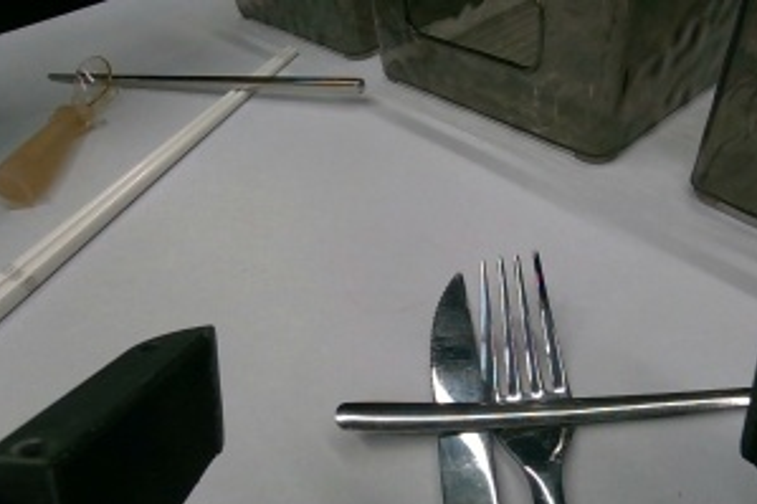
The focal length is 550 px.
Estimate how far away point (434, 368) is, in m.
0.166
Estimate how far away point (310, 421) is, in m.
0.162
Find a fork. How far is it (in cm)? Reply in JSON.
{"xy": [535, 447], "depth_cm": 14.4}
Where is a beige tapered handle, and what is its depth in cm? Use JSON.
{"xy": [21, 178], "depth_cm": 26.1}
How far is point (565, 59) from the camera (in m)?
0.211
